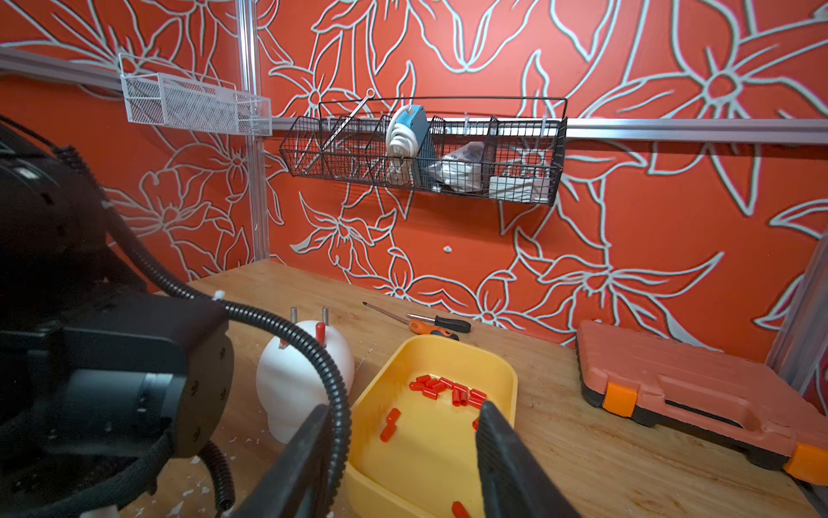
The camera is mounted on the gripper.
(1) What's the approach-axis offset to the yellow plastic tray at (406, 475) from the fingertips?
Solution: Looks like 0.122 m.
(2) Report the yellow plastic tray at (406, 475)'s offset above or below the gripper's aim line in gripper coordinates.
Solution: Move the gripper 0.262 m down.
